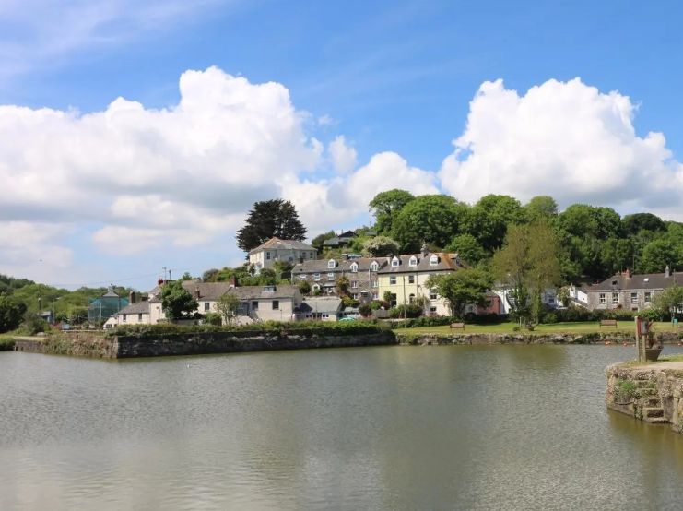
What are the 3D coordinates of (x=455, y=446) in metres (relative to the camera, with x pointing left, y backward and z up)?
(-3.57, -21.02, -5.97)

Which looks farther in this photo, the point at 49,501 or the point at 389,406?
the point at 389,406

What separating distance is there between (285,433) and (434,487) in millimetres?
8513

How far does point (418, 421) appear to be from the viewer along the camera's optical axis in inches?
1002

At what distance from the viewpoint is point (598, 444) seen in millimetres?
20797

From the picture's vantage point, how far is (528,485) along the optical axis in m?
16.8

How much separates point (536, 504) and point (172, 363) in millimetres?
43881

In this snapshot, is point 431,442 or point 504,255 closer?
point 431,442

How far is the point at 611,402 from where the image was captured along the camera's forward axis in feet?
85.3

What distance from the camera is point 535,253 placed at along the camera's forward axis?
7569 centimetres

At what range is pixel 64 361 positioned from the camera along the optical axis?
61.2m

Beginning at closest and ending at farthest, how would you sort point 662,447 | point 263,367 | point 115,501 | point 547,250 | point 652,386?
point 115,501 < point 662,447 < point 652,386 < point 263,367 < point 547,250

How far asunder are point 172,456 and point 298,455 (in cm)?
394

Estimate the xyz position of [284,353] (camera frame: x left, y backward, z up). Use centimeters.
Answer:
(544, -6406, -934)

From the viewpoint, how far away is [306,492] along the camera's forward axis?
16828 millimetres

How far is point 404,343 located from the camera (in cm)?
7162

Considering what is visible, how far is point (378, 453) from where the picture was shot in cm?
2067

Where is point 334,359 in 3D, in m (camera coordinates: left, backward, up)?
(0.61, -55.59, -8.57)

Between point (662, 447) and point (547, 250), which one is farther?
point (547, 250)

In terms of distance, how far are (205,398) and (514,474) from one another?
1979 centimetres

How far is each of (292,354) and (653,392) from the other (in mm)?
42126

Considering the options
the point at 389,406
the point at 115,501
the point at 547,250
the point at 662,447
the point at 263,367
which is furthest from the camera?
the point at 547,250

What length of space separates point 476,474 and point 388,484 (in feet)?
8.17
